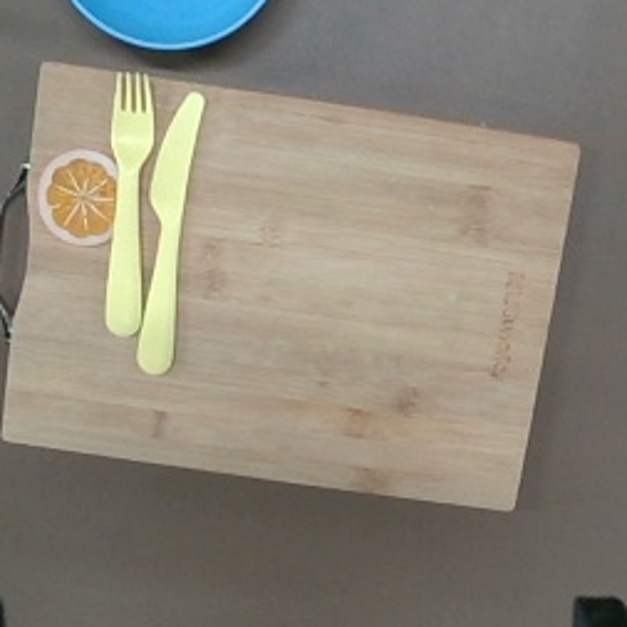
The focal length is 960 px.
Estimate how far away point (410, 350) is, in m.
0.600
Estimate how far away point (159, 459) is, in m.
0.604
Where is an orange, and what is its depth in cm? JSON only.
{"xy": [78, 189], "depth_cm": 57.9}
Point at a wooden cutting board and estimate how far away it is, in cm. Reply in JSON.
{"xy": [370, 263], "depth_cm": 59.2}
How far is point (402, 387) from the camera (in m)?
0.603
